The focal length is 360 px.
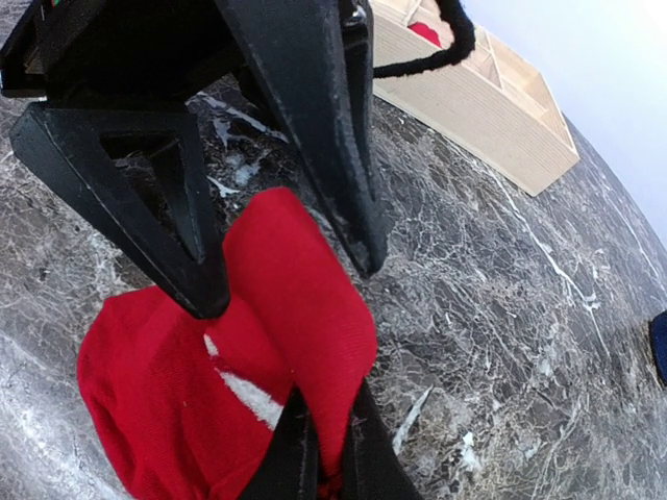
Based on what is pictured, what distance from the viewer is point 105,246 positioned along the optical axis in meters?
0.117

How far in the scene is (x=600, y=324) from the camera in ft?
0.707

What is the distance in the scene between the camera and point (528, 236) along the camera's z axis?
0.222 m

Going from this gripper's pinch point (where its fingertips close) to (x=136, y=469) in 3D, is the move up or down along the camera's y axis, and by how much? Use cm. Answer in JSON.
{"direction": "down", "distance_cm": 3.6}

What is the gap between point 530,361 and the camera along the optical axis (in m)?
0.169

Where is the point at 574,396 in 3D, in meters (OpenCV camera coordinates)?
(0.156, 0.090, 0.171)

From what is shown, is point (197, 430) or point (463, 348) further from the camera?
point (463, 348)

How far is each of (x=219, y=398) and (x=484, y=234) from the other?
0.172 metres

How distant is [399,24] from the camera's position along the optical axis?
18.4 centimetres

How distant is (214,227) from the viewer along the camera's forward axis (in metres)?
0.107

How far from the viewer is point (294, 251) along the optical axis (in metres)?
0.089

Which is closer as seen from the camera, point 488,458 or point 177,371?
point 177,371

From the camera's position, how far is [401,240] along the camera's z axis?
173 millimetres

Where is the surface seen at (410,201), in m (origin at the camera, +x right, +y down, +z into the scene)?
(0.047, -0.027, 0.189)

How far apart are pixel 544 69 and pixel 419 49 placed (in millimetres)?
408

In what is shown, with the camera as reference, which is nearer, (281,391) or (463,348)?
(281,391)

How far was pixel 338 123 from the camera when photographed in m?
0.063

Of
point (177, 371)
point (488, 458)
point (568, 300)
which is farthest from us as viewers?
point (568, 300)

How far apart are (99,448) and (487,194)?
251mm

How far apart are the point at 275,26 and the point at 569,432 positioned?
0.234m

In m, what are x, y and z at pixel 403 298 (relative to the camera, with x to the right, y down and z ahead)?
(0.036, 0.021, 0.156)

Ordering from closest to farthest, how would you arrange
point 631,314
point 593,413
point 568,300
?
point 593,413, point 568,300, point 631,314

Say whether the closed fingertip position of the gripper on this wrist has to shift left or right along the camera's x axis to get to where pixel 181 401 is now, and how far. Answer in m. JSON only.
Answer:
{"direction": "left", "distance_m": 0.045}

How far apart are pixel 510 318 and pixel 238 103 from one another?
18.9cm

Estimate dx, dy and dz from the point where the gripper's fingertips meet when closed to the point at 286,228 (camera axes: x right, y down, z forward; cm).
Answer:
(-1.1, -3.6, 1.2)

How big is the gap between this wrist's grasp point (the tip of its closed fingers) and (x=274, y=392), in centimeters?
3.1

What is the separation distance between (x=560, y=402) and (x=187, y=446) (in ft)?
0.640
